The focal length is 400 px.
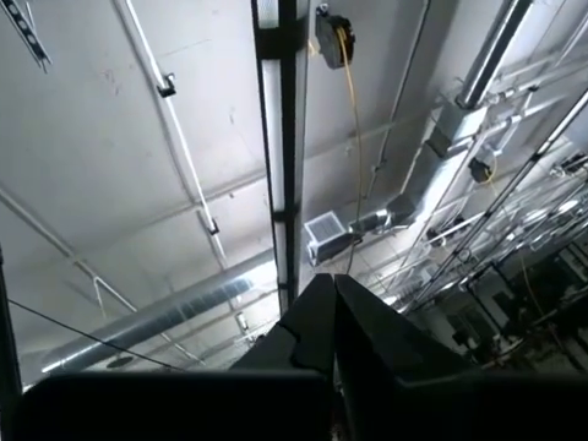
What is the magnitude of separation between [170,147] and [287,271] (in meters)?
1.24

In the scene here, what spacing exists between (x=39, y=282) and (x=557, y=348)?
565.0 centimetres

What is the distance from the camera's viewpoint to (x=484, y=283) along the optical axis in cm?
581.8

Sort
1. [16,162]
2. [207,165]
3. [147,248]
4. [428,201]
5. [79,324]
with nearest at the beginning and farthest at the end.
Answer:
[16,162], [207,165], [147,248], [79,324], [428,201]

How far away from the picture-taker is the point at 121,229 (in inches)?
112.37

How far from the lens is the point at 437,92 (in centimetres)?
358.8

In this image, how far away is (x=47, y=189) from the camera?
2.32m

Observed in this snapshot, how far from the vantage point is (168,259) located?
3362mm

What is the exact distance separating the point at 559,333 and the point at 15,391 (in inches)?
230.68

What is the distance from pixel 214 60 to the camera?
2244mm

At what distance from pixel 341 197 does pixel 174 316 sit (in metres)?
2.04

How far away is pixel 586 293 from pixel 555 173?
1.68 metres

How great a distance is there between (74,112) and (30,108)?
0.19m

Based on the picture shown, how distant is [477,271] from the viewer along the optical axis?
5949 mm

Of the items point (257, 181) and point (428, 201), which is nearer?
point (257, 181)

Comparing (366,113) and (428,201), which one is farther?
(428,201)

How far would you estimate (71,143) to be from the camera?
7.176ft

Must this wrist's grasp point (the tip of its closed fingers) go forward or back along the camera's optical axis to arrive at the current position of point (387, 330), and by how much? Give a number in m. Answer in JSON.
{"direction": "back", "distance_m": 0.037}

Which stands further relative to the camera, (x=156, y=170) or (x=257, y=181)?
(x=257, y=181)

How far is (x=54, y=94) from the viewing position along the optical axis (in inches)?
76.81

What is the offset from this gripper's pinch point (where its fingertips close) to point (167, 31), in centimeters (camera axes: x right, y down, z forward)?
(-64.8, -96.9, 188.7)

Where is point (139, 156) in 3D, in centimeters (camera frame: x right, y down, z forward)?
(-95.8, -39.7, 246.0)

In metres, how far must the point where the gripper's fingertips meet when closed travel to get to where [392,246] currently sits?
5.68

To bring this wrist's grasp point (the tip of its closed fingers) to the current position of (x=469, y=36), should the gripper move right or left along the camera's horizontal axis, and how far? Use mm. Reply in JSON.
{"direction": "right", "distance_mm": 1412}

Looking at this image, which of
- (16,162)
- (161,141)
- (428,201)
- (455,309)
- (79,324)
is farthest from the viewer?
(455,309)

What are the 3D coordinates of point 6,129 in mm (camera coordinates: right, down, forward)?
(-1427, -453, 1968)

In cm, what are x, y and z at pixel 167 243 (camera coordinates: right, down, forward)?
(-102.1, 18.3, 320.6)
